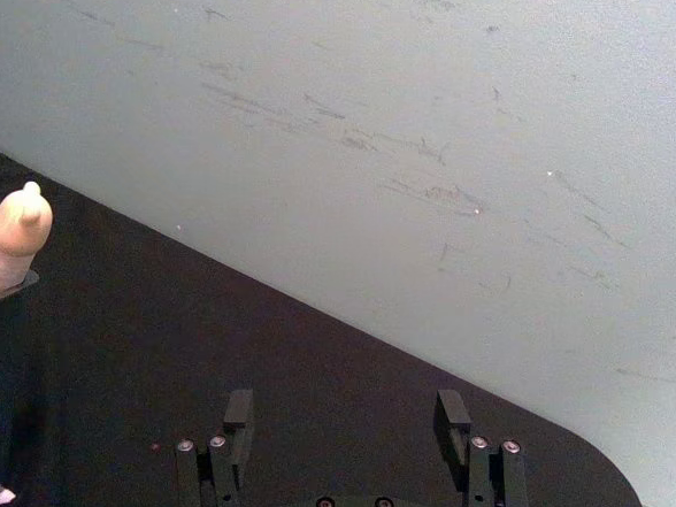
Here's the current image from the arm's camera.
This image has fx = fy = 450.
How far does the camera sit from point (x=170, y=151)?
about 0.44 m
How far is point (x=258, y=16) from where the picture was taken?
about 0.38 m
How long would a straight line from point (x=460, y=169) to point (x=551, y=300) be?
about 0.14 m
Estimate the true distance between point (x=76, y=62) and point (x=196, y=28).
about 0.14 m
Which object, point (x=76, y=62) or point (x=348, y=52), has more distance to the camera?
point (x=76, y=62)
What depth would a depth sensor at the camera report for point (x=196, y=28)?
about 0.40 m
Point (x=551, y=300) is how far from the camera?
about 0.40 m
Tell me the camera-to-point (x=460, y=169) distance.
about 0.38 m
